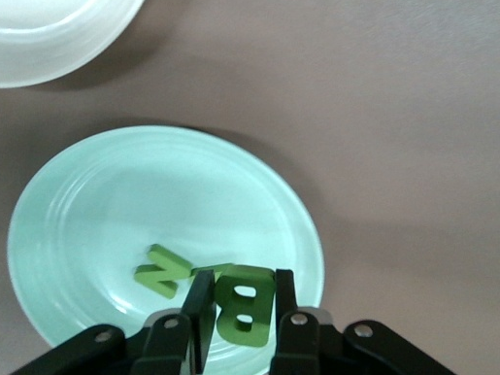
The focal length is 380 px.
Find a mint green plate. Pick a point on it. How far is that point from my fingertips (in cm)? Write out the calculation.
Where the fingertips would meet: pixel (244, 289), depth: about 16.4 cm
Mint green plate: pixel (127, 189), depth: about 24.3 cm
Ahead = object depth - fingertip depth = 24.3 - 16.4 = 7.9 cm
Right of the fingertips: about -8.1 cm
Down from the fingertips: about -3.5 cm
Total distance = sqrt(ahead^2 + right^2 + down^2) = sqrt(7.9^2 + (-8.1)^2 + (-3.5)^2) = 11.8 cm
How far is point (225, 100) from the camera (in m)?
0.232
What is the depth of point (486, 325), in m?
0.279
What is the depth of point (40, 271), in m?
0.248
